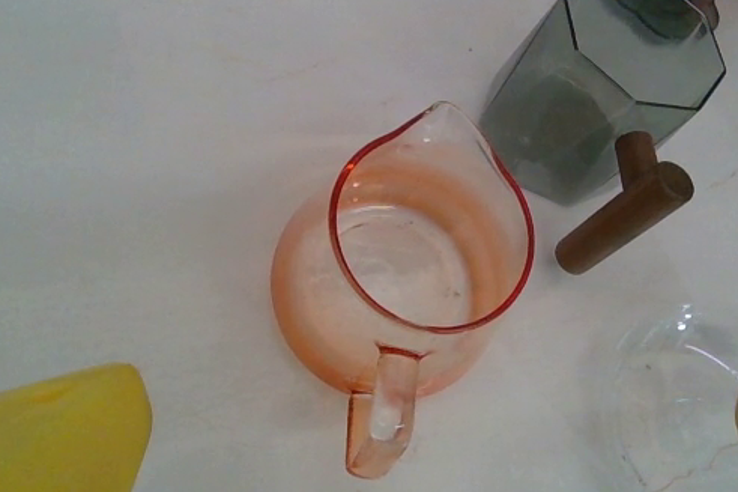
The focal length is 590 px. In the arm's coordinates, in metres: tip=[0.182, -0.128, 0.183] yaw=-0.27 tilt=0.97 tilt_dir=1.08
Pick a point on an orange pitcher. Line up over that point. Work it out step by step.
Orange pitcher: at (400, 262)
Spot straight below the gripper: (313, 449)
Offset right in the picture: about 0.034 m
Offset up in the picture: about 0.083 m
Picture right, in the arm's axes = (cos(yaw), sin(yaw)) = (cos(-0.27), sin(-0.27)) = (0.964, -0.267)
Picture up, in the arm's axes = (-sin(yaw), cos(yaw)) = (0.267, 0.964)
Move = offset right * picture right + offset up * picture up = 0.034 * (0.964, -0.267) + 0.083 * (0.267, 0.964) = (0.055, 0.071) m
Target = tip + move = (0.182, -0.128) + (0.055, 0.071) = (0.237, -0.057) m
Length of the move = sqrt(0.055^2 + 0.071^2) = 0.090 m
Already lined up (within 0.02 m)? 0.090 >= 0.02, so no
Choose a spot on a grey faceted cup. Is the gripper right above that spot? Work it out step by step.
Grey faceted cup: at (595, 91)
Spot straight below the gripper: (313, 449)
Offset right in the picture: about 0.098 m
Offset up in the picture: about 0.136 m
Picture right, in the arm's axes = (cos(yaw), sin(yaw)) = (cos(-0.27), sin(-0.27)) = (0.964, -0.267)
Picture up, in the arm's axes = (-sin(yaw), cos(yaw)) = (0.267, 0.964)
Move = offset right * picture right + offset up * picture up = 0.098 * (0.964, -0.267) + 0.136 * (0.267, 0.964) = (0.131, 0.105) m
Target = tip + move = (0.182, -0.128) + (0.131, 0.105) = (0.313, -0.023) m
Length of the move = sqrt(0.131^2 + 0.105^2) = 0.168 m
Lined up (within 0.02 m)? 0.168 >= 0.02, so no
